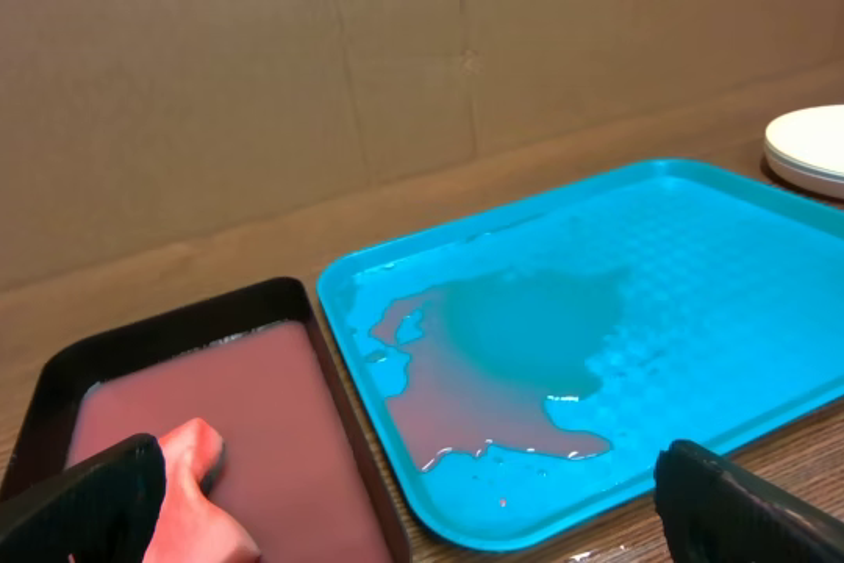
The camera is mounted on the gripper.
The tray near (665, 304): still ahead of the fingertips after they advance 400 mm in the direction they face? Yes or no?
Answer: no
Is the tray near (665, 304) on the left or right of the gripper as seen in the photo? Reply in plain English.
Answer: With the gripper as reference, the tray near (665, 304) sits to the right.
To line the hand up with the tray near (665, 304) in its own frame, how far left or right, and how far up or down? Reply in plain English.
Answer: In the tool frame, pointing the fingers straight at the tray near (665, 304) calls for a shift of 185 mm to the right and 103 mm down.
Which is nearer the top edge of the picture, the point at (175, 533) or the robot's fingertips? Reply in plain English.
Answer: The robot's fingertips are nearer the top of the picture than the point at (175, 533).
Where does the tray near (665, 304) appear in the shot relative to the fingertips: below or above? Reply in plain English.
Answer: In the shot, the tray near (665, 304) is above the fingertips.
